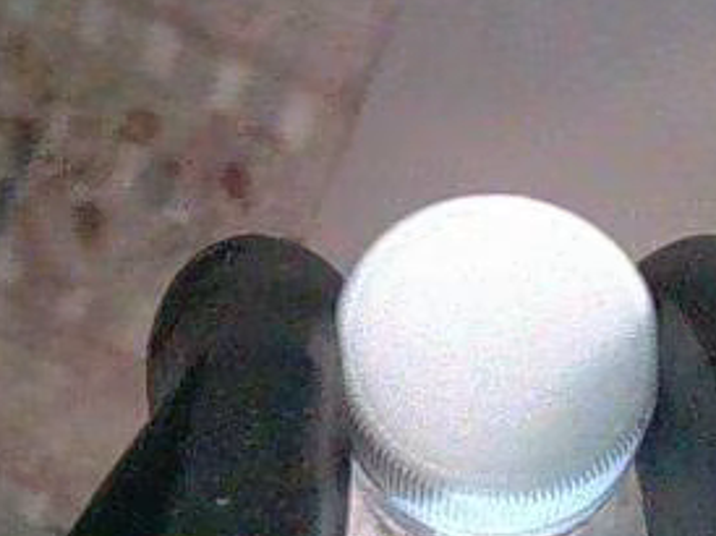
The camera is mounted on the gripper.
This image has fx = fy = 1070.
<question>I'm trying to figure out how much farther back the spot at (142, 121) is than the spot at (435, 372). Any idea (centimeters)?</question>
<answer>62.7 centimeters</answer>
<question>If you measured straight from the spot at (142, 121) to the spot at (22, 171) with a ruler, what would you get (centimeters)?</question>
<answer>10.1 centimeters</answer>
<question>Depth reading at the spot at (22, 171) (centimeters)?</question>
<answer>74.7 centimeters</answer>
<question>Between the white cap at (497, 346) and the spot at (435, 372), what's the distance (centimeters)?</question>
<answer>0.6 centimeters</answer>
<question>Tell me the distance between the spot at (233, 461) and the spot at (573, 403). (Unit: centimeters)</question>
<answer>3.2 centimeters</answer>
<question>So how far away from us is the white cap at (497, 346) in this picture (centimeters)?</question>
<answer>8.7 centimeters</answer>
<question>From this vantage point, how far off is the spot at (233, 461) (centimeters)?</question>
<answer>6.6 centimeters</answer>
<question>Depth of the spot at (474, 304) from the viewer (centimeters)?</question>
<answer>8.9 centimeters</answer>
